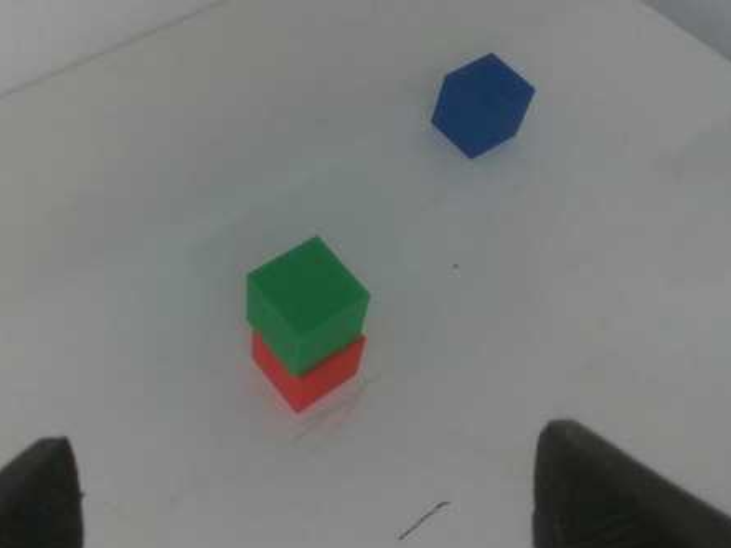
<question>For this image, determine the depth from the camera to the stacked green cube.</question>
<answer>Approximately 40.6 centimetres</answer>
